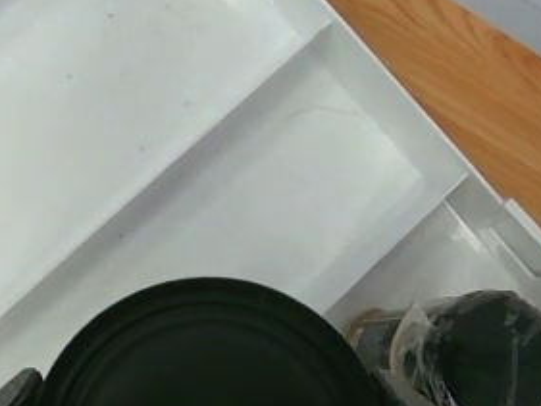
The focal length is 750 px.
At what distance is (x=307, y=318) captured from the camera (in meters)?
0.13

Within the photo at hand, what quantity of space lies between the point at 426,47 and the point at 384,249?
94 mm

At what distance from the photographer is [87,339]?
12.3cm

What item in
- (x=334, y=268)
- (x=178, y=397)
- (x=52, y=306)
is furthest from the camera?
(x=334, y=268)

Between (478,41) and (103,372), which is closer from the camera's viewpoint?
(103,372)

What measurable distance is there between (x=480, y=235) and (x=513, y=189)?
0.03 meters

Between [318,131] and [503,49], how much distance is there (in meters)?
0.10

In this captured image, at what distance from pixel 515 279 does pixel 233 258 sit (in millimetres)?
124

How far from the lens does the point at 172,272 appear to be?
302mm

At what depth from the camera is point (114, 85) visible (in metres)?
0.31

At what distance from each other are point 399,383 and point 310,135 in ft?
0.66

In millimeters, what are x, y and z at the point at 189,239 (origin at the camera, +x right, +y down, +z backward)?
(-33, 15, -306)

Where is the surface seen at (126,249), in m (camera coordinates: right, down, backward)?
(-0.059, 0.019, -0.301)

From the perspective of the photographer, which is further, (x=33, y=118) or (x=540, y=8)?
(x=540, y=8)

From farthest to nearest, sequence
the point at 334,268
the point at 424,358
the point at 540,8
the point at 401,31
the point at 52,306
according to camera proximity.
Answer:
the point at 540,8
the point at 401,31
the point at 334,268
the point at 52,306
the point at 424,358

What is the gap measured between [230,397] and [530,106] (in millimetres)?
272

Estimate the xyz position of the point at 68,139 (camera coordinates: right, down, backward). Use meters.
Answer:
(-0.082, -0.026, -0.303)

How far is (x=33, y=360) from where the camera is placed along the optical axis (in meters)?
0.29

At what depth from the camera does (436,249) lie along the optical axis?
327 millimetres

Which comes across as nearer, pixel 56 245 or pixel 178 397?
pixel 178 397

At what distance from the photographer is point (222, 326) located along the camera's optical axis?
0.12 meters

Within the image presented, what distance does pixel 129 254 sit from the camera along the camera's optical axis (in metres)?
0.30

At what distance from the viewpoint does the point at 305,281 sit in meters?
0.31
